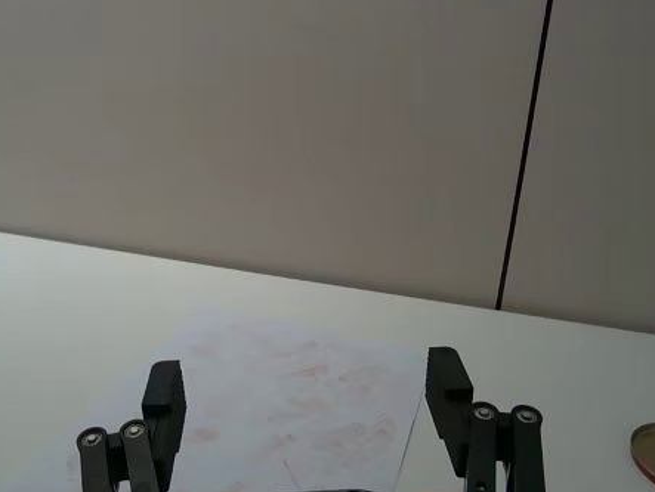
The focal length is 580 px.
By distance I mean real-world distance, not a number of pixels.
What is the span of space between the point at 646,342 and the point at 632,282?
50 mm

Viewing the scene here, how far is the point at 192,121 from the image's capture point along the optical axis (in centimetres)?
54.1

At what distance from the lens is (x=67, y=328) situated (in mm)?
479

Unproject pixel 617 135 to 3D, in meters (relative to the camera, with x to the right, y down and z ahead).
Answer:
(0.226, -0.087, 0.465)

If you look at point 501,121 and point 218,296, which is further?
point 218,296

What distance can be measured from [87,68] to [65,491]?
38.8 cm

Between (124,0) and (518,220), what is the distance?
401 mm

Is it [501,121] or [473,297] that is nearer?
[501,121]

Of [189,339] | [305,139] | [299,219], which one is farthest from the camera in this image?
[299,219]

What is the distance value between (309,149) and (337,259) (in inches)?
4.34

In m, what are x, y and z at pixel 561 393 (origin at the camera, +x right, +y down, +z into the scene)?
(0.171, 0.108, 0.444)

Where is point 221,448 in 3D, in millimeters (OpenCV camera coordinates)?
(-68, 129, 373)

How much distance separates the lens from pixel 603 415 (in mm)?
424

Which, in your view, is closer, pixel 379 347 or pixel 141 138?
pixel 379 347

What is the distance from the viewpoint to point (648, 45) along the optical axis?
1.426 ft

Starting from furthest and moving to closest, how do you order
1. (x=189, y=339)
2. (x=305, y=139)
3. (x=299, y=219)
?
(x=299, y=219) → (x=305, y=139) → (x=189, y=339)

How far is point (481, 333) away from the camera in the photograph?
50.7 cm

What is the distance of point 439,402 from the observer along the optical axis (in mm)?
158

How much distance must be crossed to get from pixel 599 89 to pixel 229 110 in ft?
1.008

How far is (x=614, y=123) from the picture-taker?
46.2cm

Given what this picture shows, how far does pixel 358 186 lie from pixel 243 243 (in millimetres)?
134

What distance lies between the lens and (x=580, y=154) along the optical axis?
478 millimetres

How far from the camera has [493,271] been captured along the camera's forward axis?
0.536 m
